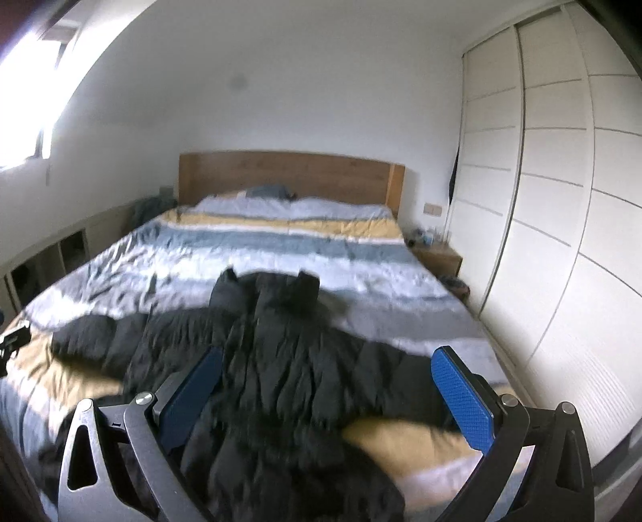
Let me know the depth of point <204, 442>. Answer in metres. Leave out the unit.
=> 0.253
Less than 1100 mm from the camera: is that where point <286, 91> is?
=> no
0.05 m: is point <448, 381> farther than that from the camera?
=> yes
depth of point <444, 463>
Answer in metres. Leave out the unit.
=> 0.286
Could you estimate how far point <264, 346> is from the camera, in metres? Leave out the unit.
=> 0.504
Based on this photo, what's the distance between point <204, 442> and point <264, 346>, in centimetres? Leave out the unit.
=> 26.6
